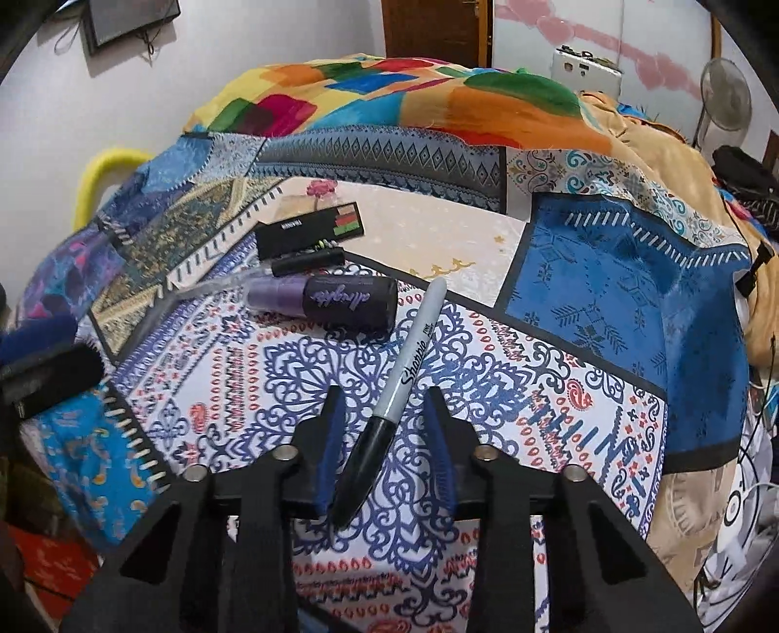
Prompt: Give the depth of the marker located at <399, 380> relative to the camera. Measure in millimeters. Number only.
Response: 128

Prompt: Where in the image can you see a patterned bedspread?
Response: <608, 273>

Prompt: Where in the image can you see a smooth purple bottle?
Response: <326, 302>

